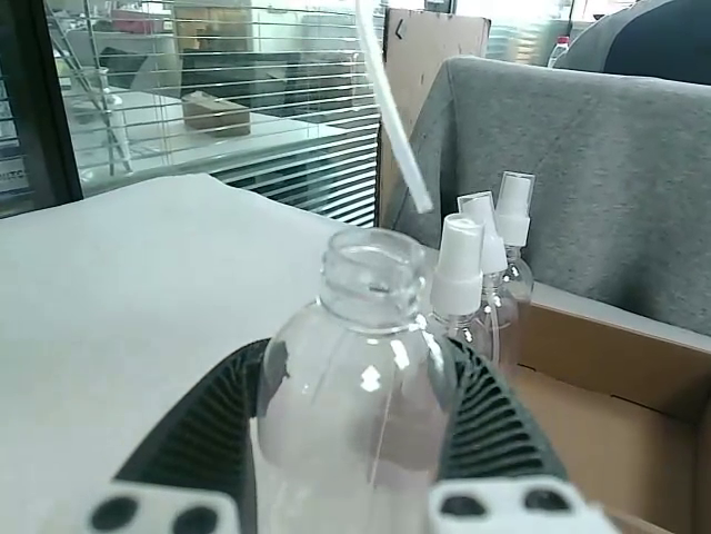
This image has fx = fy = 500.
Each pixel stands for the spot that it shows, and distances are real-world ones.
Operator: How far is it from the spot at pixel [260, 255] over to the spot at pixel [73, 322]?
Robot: approx. 18 centimetres
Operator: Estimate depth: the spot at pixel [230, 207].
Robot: approx. 59 centimetres
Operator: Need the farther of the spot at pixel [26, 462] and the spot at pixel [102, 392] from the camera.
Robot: the spot at pixel [102, 392]
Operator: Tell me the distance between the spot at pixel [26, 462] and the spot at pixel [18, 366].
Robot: approx. 8 centimetres
